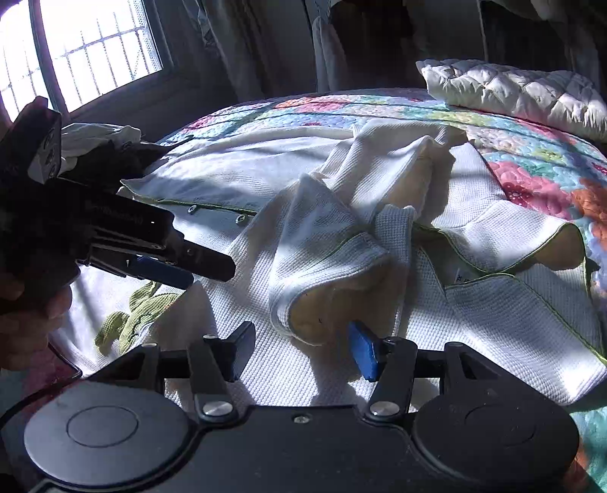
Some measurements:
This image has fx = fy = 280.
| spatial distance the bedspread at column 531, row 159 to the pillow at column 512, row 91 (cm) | 30 |
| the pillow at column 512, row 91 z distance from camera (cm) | 41 |
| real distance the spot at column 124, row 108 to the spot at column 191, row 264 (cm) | 149 |
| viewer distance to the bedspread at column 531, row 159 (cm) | 28 |
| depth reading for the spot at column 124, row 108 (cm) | 109 |
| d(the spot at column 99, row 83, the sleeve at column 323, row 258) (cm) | 180 |
